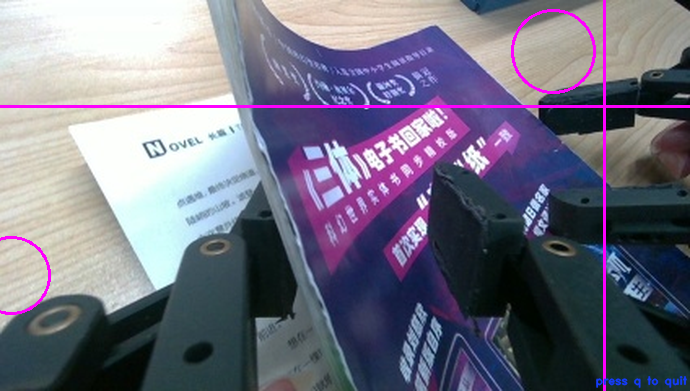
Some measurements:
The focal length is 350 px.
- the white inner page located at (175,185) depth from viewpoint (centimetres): 12.3
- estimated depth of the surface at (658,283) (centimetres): 14.7
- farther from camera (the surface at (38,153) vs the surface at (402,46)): surface at (402,46)
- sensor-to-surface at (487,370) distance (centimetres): 10.9
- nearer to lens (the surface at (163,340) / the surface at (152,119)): surface at (163,340)
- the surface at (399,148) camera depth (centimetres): 14.7
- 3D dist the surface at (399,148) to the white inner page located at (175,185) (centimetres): 8.7
